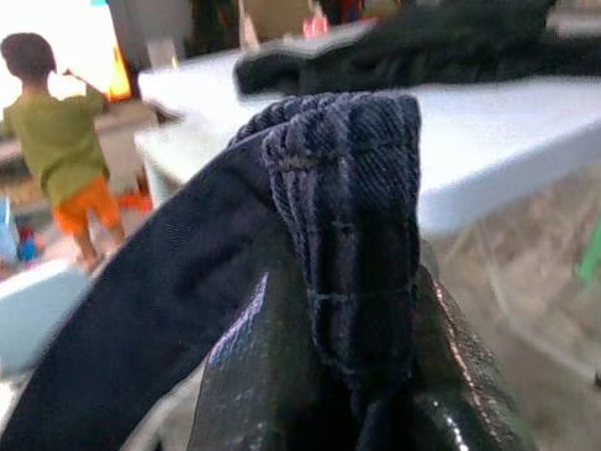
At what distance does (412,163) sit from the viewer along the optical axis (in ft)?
0.197

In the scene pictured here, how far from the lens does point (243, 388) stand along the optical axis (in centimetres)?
5.9

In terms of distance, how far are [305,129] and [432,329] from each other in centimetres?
3.1

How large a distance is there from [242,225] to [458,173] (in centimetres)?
29.9

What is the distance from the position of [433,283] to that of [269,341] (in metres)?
0.028

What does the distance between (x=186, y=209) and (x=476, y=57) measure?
546 millimetres

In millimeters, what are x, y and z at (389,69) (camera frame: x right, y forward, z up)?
(103, 578, 180)

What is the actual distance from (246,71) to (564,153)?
1.355ft

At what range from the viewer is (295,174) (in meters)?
0.063

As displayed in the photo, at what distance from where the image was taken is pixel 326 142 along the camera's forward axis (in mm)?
59

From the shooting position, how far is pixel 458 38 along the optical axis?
57.5cm

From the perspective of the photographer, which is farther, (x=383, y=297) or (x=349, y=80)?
(x=349, y=80)

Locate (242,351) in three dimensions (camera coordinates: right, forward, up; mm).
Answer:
(-7, 64, -16)

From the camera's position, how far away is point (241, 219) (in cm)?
10.4

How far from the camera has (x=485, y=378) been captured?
0.060 meters

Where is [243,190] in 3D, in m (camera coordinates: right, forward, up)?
(-0.011, 0.101, 0.007)

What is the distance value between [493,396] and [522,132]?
1.370 feet

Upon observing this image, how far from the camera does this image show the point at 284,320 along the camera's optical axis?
0.064 m

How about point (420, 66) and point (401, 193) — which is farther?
point (420, 66)

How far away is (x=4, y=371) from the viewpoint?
1.471 ft

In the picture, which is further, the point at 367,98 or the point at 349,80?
the point at 349,80
